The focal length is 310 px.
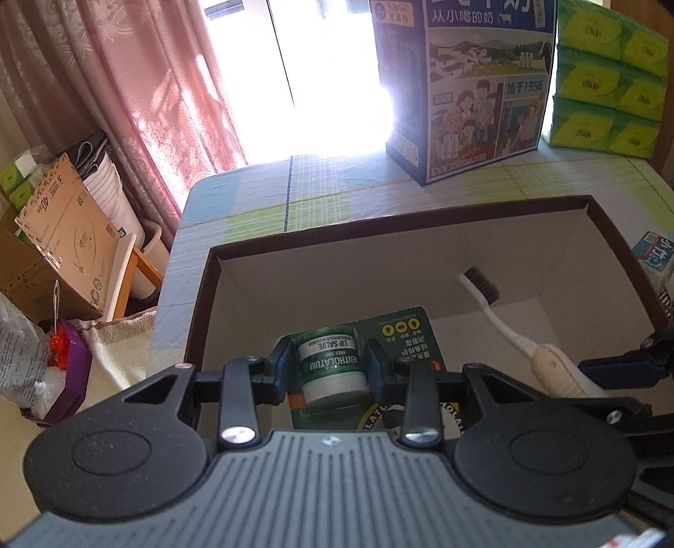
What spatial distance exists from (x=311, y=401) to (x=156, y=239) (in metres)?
1.342

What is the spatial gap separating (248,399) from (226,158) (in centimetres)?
136.0

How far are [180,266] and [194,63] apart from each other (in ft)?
3.305

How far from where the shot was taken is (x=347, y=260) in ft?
0.587

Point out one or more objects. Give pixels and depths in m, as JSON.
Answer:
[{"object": "blue milk carton", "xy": [464, 89], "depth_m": 0.264}, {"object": "green lip salve pack", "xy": [333, 367], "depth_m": 0.128}, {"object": "toothbrush", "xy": [557, 366], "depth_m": 0.123}, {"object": "brown-rimmed white box", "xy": [396, 221], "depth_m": 0.165}]

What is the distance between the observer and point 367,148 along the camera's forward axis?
415mm

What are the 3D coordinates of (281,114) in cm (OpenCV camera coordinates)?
(-21.5, -68.1, 127.0)

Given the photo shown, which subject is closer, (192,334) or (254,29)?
(192,334)

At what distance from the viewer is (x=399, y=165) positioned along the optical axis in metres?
0.381

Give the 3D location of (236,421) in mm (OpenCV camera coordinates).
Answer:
(-22, 36, 64)

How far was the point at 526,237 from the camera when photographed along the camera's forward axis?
0.171 meters

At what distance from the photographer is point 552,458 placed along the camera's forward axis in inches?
1.66

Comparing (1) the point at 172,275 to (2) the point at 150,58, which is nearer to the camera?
(1) the point at 172,275

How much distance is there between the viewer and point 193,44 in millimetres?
842

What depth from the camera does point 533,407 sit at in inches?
2.37

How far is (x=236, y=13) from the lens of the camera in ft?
2.945

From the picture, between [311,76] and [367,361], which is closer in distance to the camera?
[367,361]

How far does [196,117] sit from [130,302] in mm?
776
